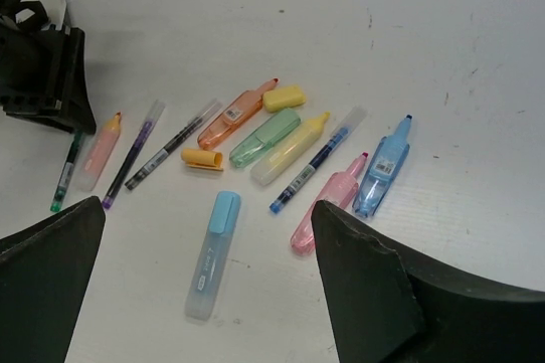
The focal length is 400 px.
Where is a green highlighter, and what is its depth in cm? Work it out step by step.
Position in the image: (285, 121)
Opposite edges: (231, 163), (295, 113)
Span in the image = sqrt((295 - 231)^2 + (163 - 113)^2) = 81 px
Physical span: about 8.5 cm
Distance = focal length * physical span / span in the image = 400 * 8.5 / 81 = 42.0 cm
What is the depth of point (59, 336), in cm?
11.3
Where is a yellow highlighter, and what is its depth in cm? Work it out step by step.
Position in the image: (294, 146)
Opposite edges: (255, 180), (329, 113)
Span in the image = sqrt((329 - 255)^2 + (180 - 113)^2) = 100 px
Physical span: about 10.4 cm
Distance = focal length * physical span / span in the image = 400 * 10.4 / 100 = 41.6 cm
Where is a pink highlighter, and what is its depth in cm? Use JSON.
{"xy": [340, 189], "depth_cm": 35.9}
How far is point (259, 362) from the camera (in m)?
0.318
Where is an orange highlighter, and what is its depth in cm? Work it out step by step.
Position in the image: (246, 106)
Opposite edges: (200, 147), (276, 78)
Span in the image = sqrt((276 - 200)^2 + (147 - 78)^2) = 103 px
Physical span: about 11.7 cm
Distance = focal length * physical span / span in the image = 400 * 11.7 / 103 = 45.4 cm
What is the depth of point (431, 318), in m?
0.067
